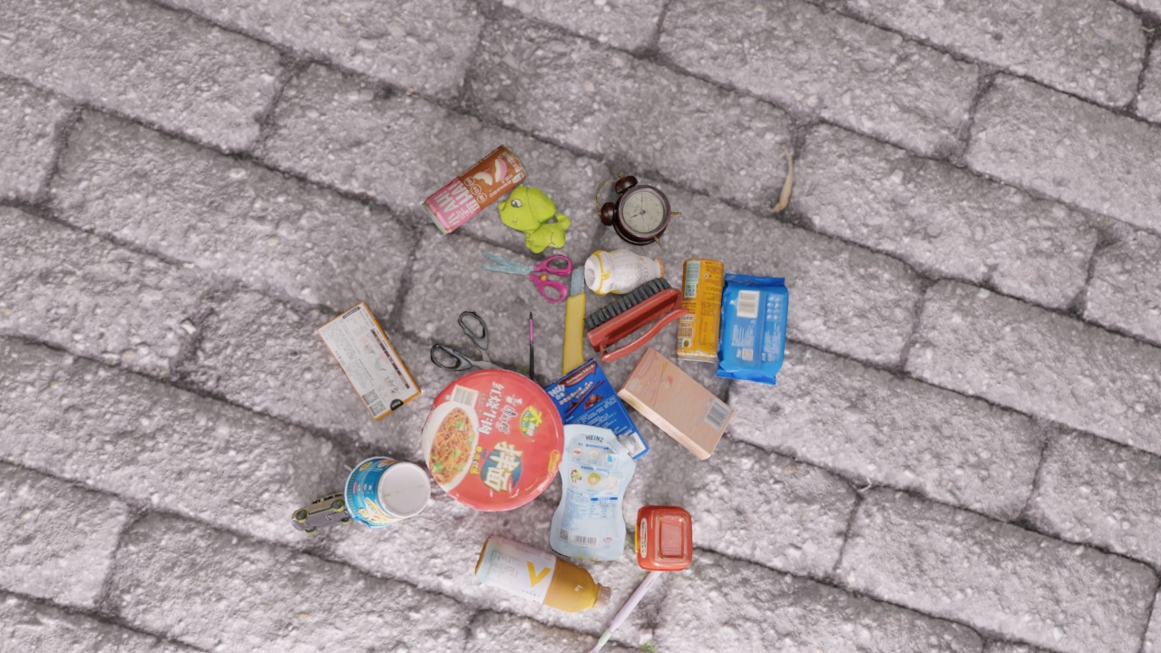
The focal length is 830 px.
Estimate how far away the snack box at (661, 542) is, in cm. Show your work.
Opposite edges: (664, 505), (664, 571)
Real span across the view: about 9.1 cm
Span in the image = 571 - 505 = 66 px
Depth = focal length * real span / span in the image = 830 * 9.1 / 66 = 114.4 cm
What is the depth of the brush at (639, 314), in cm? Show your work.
Opposite edges: (590, 344), (681, 292)
Real span across the view: about 14.7 cm
Span in the image = sqrt((681 - 590)^2 + (344 - 292)^2) = 105 px
Depth = focal length * real span / span in the image = 830 * 14.7 / 105 = 116.2 cm
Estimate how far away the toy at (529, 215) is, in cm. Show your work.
Opposite edges: (510, 193), (562, 246)
Real span across the view: about 10.6 cm
Span in the image = sqrt((562 - 510)^2 + (246 - 193)^2) = 74 px
Depth = focal length * real span / span in the image = 830 * 10.6 / 74 = 118.9 cm
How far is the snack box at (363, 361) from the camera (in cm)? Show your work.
Opposite edges: (341, 313), (400, 406)
Real span across the view: about 15.3 cm
Span in the image = sqrt((400 - 341)^2 + (406 - 313)^2) = 110 px
Depth = focal length * real span / span in the image = 830 * 15.3 / 110 = 115.4 cm
